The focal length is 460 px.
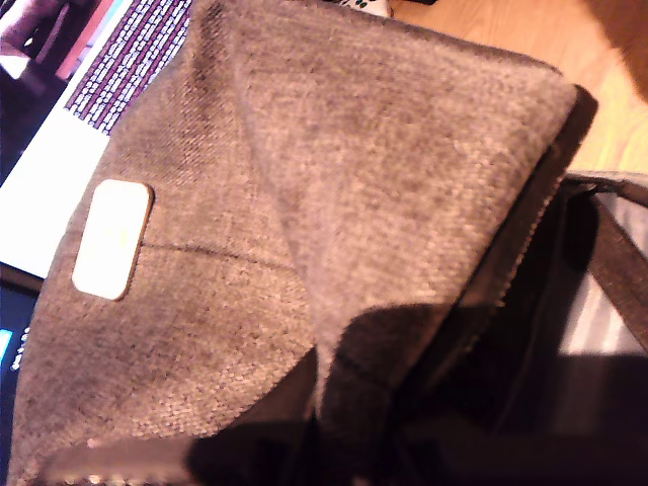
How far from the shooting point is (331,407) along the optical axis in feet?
0.27

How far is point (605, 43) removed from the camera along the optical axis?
0.42 metres

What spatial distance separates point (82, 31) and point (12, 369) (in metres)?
0.32

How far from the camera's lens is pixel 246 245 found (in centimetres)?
13.0

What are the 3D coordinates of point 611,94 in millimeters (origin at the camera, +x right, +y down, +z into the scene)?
(243, -134, 399)

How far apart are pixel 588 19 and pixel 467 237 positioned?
1.587 feet

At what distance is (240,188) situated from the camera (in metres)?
0.13

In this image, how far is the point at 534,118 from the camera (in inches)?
3.27

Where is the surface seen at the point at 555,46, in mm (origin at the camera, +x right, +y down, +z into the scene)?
(223, -201, 457)

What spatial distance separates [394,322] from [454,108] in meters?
0.04

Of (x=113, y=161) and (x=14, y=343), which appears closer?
(x=113, y=161)

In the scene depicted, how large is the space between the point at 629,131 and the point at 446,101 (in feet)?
1.20

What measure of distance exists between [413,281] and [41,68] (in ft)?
1.57

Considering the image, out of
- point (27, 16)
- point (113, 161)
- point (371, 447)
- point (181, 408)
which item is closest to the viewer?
point (371, 447)

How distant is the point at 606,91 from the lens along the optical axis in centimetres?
40.3

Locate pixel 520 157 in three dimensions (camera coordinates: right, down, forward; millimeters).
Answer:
(34, -16, 82)

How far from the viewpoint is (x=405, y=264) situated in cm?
8.3

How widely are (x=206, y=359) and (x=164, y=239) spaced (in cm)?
4.2

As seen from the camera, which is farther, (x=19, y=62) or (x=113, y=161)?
(x=19, y=62)

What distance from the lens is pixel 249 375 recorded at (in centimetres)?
11.8

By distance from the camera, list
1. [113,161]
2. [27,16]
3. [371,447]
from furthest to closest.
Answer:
[27,16] > [113,161] > [371,447]

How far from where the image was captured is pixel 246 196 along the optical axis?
13.3 cm

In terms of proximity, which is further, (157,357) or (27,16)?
(27,16)
